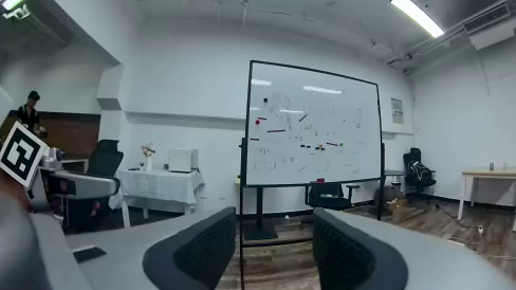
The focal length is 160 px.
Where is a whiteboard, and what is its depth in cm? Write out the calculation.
Pixel: (313, 125)
Edge pixels: (312, 183), (314, 70)
Span in the image = sqrt((314 - 312)^2 + (183 - 70)^2) = 113 px
Actual span ≈ 92.3 cm
Depth = focal length * actual span / span in the image = 160 * 92.3 / 113 = 130.7 cm
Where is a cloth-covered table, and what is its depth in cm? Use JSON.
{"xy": [161, 184], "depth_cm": 150.4}
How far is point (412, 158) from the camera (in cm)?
303.7
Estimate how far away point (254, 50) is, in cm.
250.5
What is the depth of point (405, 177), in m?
3.036
